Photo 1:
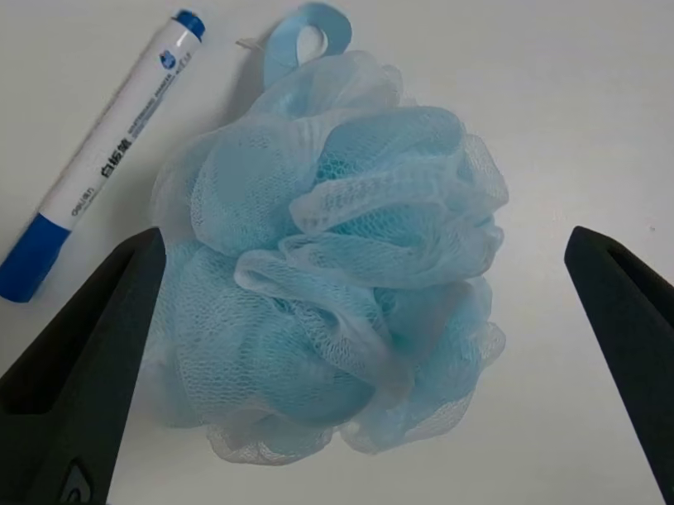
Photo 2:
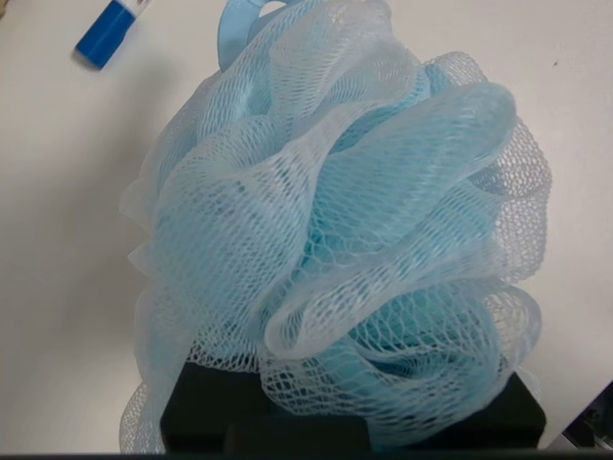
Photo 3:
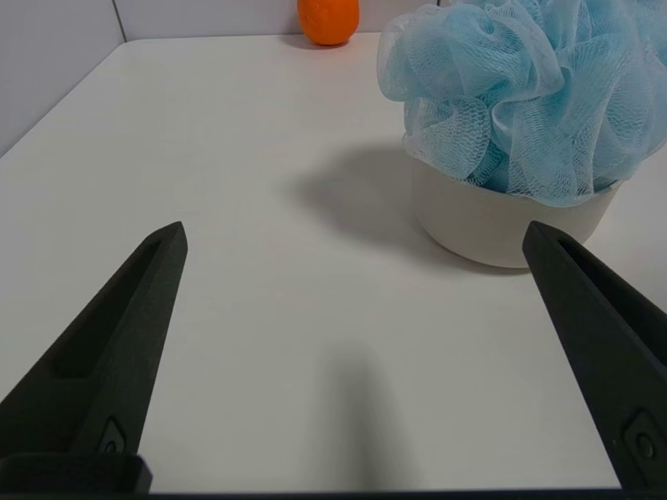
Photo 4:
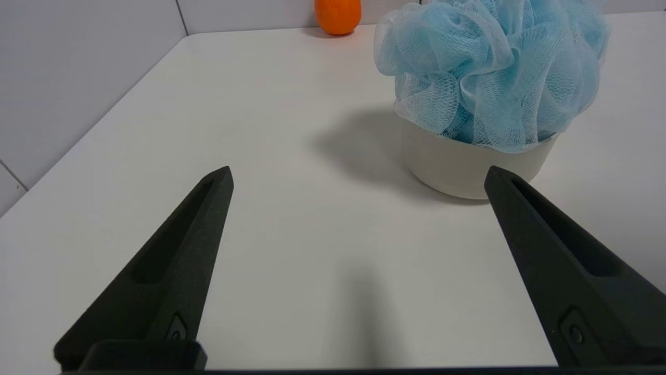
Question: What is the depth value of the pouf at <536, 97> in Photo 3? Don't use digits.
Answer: nineteen centimetres

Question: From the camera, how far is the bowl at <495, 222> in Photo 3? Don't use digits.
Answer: twenty-three centimetres

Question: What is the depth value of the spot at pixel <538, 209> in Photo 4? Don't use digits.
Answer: ten centimetres

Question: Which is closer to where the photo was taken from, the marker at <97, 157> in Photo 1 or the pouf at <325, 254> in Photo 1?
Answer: the pouf

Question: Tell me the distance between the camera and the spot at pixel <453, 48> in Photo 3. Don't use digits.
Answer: nineteen centimetres

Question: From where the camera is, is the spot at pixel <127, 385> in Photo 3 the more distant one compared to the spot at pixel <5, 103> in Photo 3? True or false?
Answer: false

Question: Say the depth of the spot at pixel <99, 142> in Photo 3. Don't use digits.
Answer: thirty-nine centimetres

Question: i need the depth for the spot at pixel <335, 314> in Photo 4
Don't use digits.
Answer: nineteen centimetres

